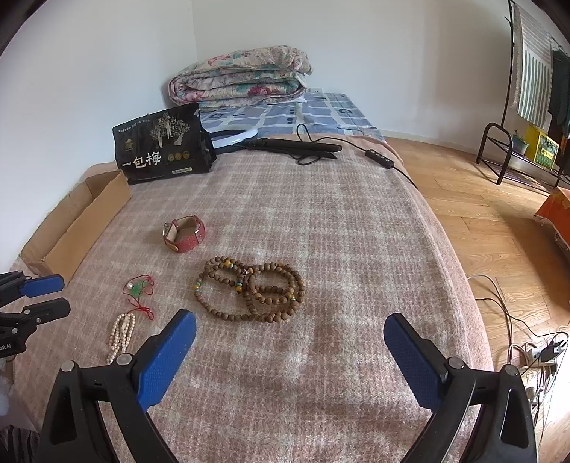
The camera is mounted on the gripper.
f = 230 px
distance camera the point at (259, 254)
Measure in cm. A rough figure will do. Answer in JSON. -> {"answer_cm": 27}
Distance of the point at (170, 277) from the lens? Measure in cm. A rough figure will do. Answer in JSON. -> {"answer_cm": 25}
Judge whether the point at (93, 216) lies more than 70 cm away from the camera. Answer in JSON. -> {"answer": false}
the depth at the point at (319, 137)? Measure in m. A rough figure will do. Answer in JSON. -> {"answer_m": 0.56}
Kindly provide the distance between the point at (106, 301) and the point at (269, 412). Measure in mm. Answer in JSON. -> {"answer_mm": 240}
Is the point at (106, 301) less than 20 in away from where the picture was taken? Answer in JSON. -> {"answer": true}
